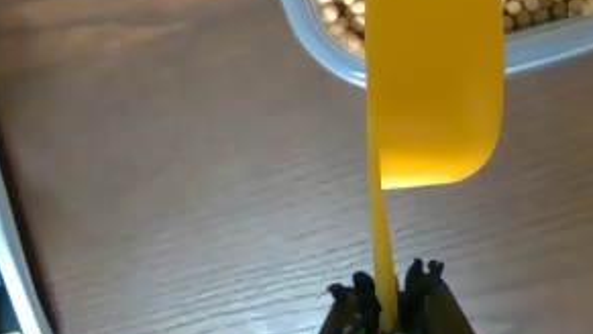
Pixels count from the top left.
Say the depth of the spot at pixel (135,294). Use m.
Around 0.330 meters
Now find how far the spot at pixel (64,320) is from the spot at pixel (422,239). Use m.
Around 0.174 meters
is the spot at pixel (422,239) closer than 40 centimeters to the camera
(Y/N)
Y
